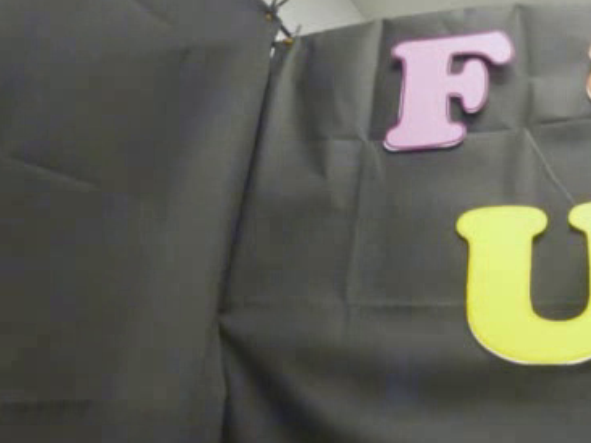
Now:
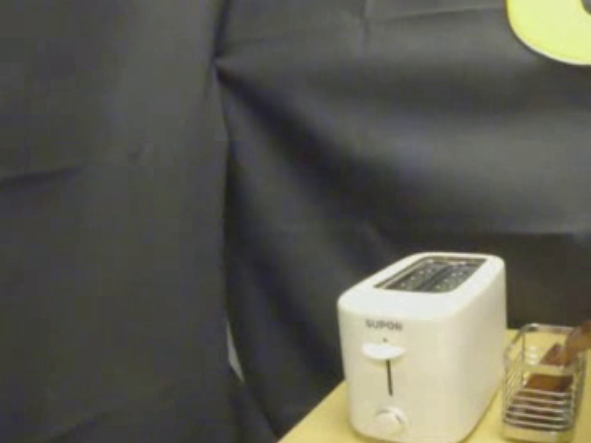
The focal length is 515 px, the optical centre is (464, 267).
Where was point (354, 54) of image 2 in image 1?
[336, 334]
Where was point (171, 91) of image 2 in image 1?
[179, 342]
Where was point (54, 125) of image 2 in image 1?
[78, 366]
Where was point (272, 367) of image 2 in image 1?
out of view
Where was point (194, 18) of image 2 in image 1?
[202, 274]
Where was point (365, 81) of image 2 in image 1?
[344, 360]
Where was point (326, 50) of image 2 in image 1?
[313, 327]
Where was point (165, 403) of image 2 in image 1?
out of view
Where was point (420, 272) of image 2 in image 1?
out of view
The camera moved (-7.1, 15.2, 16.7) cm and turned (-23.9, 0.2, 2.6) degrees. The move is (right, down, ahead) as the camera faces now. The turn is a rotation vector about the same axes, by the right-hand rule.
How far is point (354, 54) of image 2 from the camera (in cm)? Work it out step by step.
Match in image 1: (336, 334)
Lens distortion: too large to triangulate
Estimated depth ≈ 76.9 cm
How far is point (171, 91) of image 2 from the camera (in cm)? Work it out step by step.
Match in image 1: (179, 342)
Lens distortion: too large to triangulate
Estimated depth ≈ 72.5 cm
